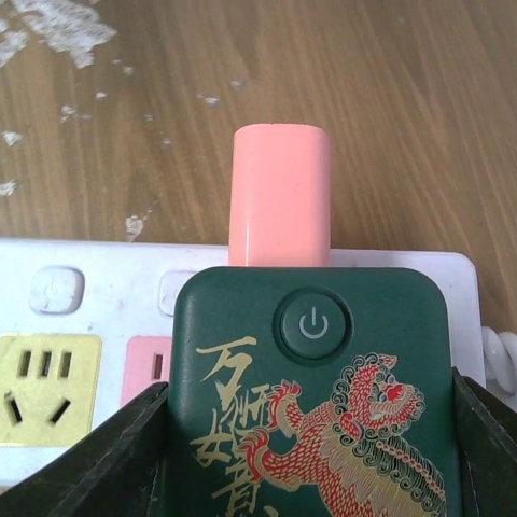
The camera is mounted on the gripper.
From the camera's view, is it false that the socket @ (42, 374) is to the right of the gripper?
yes
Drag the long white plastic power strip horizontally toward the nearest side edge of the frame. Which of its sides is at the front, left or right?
left
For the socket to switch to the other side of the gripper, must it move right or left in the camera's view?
right
